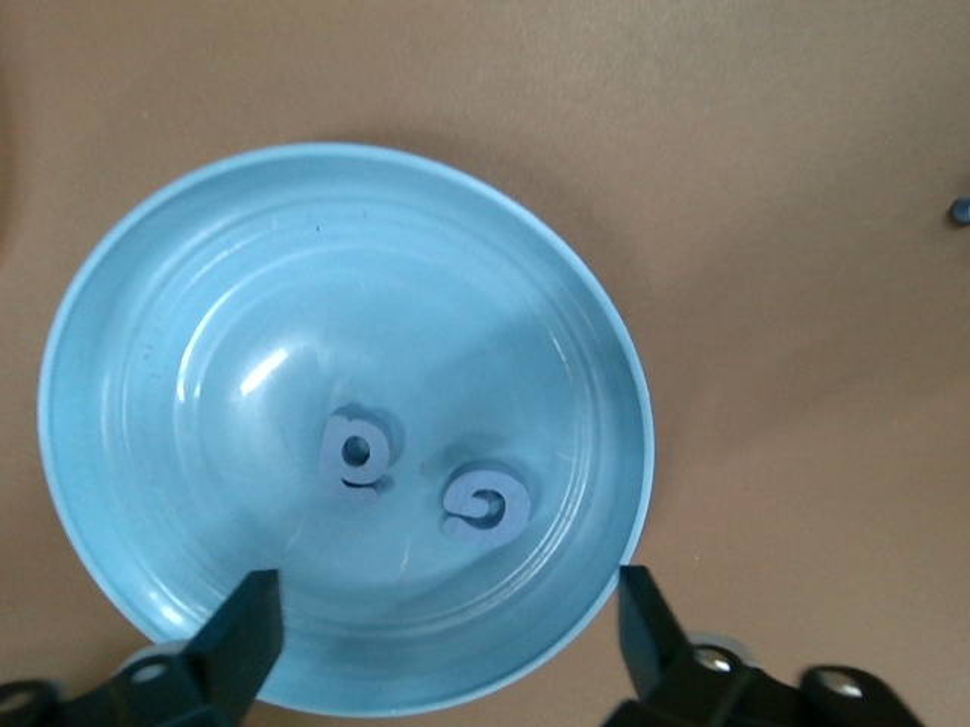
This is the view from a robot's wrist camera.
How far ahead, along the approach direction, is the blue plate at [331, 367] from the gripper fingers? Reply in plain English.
4.8 cm along the approach axis.
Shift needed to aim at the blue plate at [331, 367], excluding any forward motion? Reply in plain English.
Move 4.3 cm left and 5.4 cm up to align with the blue plate at [331, 367].
